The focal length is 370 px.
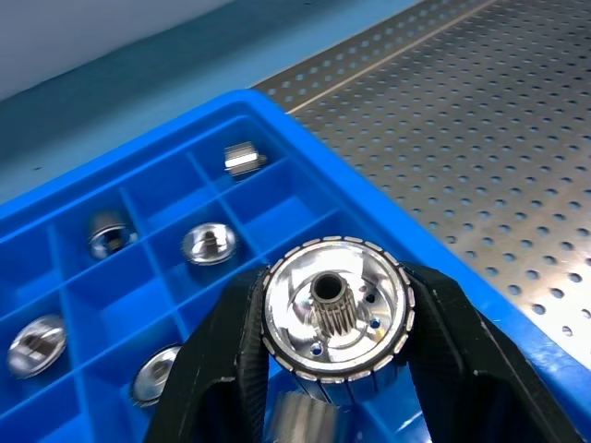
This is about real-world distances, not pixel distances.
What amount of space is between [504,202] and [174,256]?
219mm

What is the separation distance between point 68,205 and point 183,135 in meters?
0.088

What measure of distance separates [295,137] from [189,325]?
12.6cm

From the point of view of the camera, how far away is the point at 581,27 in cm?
34.1

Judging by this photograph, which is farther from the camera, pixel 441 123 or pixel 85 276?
pixel 441 123

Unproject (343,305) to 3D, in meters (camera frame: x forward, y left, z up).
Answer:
(0.081, -0.011, -0.018)

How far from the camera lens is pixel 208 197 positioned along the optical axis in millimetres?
271

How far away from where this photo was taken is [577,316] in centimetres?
18.9

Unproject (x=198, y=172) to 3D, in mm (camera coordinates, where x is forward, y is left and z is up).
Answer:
(254, 68, 36)

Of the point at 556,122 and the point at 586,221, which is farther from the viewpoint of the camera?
the point at 556,122

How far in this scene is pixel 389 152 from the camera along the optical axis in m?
0.282

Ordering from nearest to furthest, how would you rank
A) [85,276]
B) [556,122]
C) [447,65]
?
[85,276] < [556,122] < [447,65]

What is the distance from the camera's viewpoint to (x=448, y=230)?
0.760 feet

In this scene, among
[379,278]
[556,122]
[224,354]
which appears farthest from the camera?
[556,122]

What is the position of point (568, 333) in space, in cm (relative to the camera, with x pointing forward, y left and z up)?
(18.6, -14.2, -5.7)

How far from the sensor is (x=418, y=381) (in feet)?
0.274

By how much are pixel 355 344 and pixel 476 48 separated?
372 millimetres

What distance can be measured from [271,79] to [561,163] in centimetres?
25.5

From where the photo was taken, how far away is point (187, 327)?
187 mm

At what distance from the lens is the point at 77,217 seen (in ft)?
0.785

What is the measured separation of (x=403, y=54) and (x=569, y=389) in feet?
1.093

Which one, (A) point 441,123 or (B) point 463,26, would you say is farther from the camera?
(B) point 463,26

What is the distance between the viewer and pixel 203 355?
0.067 meters
